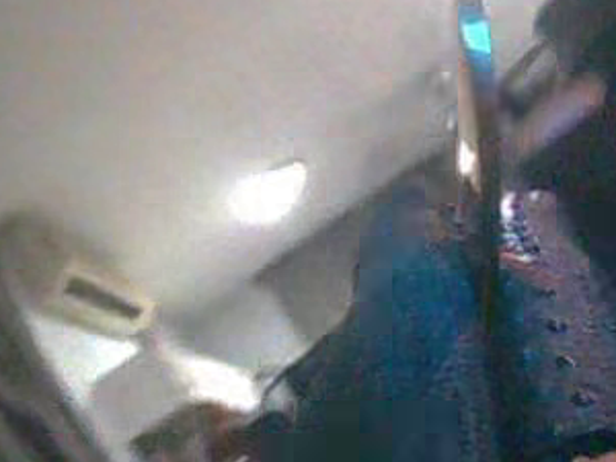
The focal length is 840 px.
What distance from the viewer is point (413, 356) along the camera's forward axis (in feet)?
0.224

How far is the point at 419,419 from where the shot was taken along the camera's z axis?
6.3 centimetres

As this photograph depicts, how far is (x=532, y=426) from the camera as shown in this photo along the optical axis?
0.206ft

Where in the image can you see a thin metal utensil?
(469,79)

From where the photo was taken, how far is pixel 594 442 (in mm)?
61

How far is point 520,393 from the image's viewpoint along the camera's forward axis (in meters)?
0.066
